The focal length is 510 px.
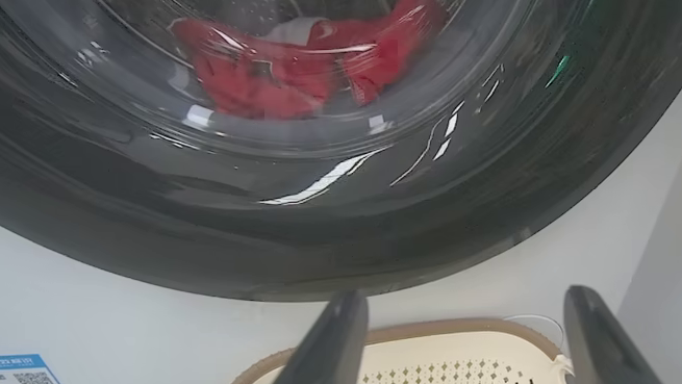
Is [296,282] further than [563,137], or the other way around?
[296,282]

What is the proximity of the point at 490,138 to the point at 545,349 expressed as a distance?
217mm

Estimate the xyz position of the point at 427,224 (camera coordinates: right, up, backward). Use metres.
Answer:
(0.056, -0.021, -0.332)

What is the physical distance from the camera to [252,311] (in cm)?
43.8

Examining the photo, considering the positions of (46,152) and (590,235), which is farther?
(590,235)

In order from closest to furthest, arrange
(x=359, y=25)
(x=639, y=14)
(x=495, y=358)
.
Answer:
(x=639, y=14)
(x=359, y=25)
(x=495, y=358)

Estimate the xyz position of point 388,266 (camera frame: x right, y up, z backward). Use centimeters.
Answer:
(3.3, -5.2, -35.0)

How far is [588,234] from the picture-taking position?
39.3 centimetres

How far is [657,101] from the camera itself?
0.880 ft

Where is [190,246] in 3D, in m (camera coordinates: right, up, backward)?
(-0.094, -0.035, -0.354)

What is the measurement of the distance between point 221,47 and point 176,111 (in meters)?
0.06

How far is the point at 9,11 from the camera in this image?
31.7 centimetres

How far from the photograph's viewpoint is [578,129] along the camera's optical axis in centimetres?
28.6

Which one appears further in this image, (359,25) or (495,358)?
(495,358)

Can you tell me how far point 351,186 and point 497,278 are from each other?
0.17m

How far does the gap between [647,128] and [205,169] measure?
0.28 m

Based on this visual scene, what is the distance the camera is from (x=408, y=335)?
44.6cm

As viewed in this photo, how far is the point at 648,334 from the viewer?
56.6 cm

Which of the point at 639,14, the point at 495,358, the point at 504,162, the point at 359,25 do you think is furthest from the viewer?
the point at 495,358

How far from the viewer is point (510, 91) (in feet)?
0.96

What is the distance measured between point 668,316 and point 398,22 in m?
0.53

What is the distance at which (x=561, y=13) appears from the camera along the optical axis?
26.0 centimetres

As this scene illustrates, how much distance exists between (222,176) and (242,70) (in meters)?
0.09
